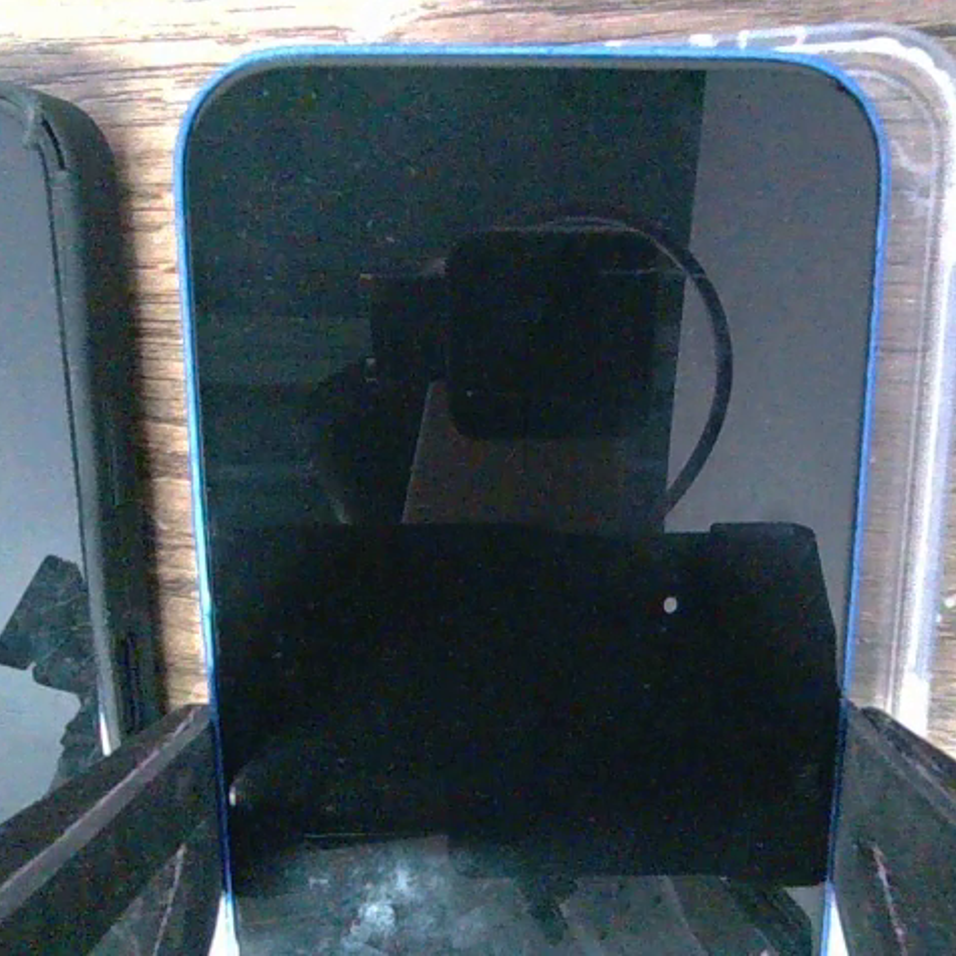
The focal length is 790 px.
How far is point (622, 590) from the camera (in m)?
0.09
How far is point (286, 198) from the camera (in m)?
0.08
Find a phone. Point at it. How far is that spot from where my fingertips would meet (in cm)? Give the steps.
Where the fingertips would meet: at (530, 756), depth ≈ 9.5 cm
Phone: at (532, 306), depth ≈ 8.1 cm
Forward = object depth - fingertip depth = 8.1 - 9.5 = -1.4 cm
Right of the fingertips ≈ 0.0 cm
Down from the fingertips ≈ -5.2 cm
Total distance = √(forward² + right² + down²) = √((-1.4)² + 0.0² + (-5.2)²) = 5.4 cm
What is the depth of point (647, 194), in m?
0.08
